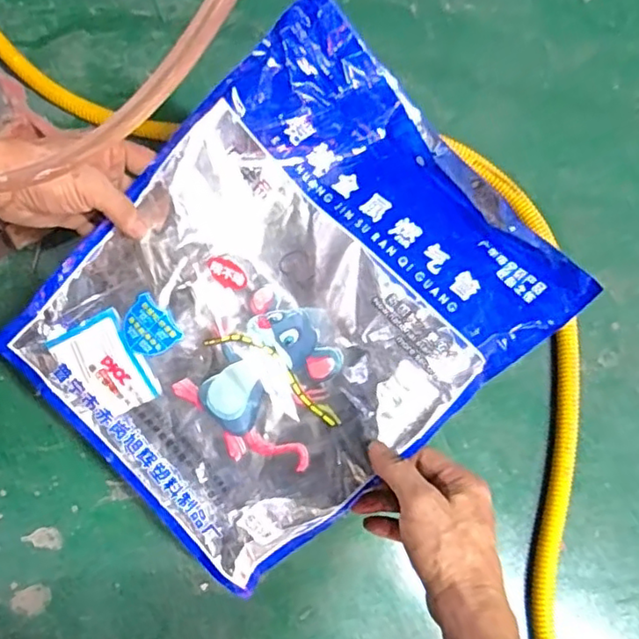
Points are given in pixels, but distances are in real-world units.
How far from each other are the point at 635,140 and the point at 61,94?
24.28 inches

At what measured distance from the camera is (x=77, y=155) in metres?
0.224

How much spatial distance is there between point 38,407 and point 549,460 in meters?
0.504

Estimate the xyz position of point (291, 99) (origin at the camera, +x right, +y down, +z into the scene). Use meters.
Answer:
(-0.023, -0.147, 0.433)

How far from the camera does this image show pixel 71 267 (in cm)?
45.7

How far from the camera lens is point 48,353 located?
0.464 m

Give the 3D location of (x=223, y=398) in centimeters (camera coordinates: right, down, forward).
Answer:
(-7.7, 6.3, 46.0)

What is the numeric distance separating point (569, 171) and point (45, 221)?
0.544m

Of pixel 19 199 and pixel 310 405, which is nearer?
pixel 19 199

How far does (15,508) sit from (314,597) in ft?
0.976

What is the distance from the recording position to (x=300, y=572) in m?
0.557

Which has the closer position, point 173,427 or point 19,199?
point 19,199

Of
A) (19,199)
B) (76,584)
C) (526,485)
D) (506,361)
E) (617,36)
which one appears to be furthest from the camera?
(617,36)

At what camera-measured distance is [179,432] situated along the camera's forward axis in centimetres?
46.8

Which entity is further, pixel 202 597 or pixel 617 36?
pixel 617 36

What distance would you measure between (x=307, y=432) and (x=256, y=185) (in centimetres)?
18.8

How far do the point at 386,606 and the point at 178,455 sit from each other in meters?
0.255

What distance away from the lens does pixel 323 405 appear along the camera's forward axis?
18.44 inches

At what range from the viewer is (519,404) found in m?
0.631

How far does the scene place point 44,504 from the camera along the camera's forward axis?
1.769 ft

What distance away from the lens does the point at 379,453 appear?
42.9cm

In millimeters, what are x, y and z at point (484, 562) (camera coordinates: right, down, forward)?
(97, 149, 372)

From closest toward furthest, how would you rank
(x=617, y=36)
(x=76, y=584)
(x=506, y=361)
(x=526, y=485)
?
(x=506, y=361) < (x=76, y=584) < (x=526, y=485) < (x=617, y=36)
